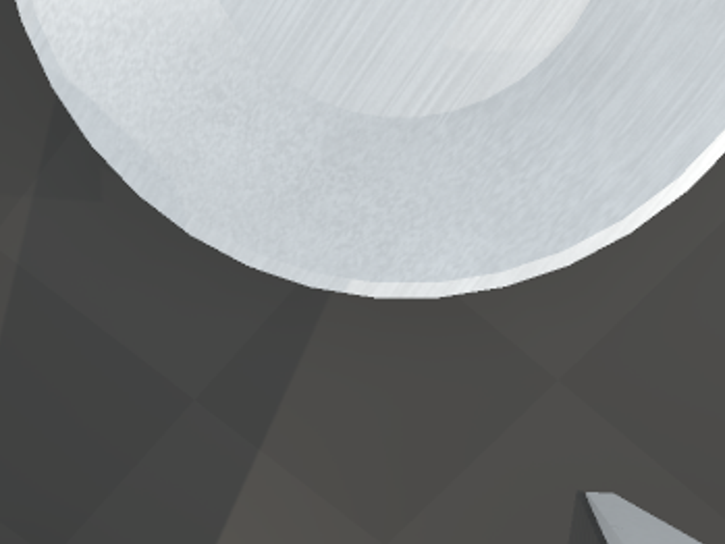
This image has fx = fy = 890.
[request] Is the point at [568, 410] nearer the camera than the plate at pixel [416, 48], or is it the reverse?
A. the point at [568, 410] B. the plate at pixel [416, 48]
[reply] B
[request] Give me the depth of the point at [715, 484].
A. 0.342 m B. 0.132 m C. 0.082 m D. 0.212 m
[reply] D
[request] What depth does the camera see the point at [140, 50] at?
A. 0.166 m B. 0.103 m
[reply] A
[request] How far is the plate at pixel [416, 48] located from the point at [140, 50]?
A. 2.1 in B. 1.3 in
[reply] A
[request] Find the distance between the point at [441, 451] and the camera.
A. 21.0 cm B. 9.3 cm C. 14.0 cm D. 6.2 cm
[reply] A
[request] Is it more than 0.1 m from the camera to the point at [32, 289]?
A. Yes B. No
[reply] A
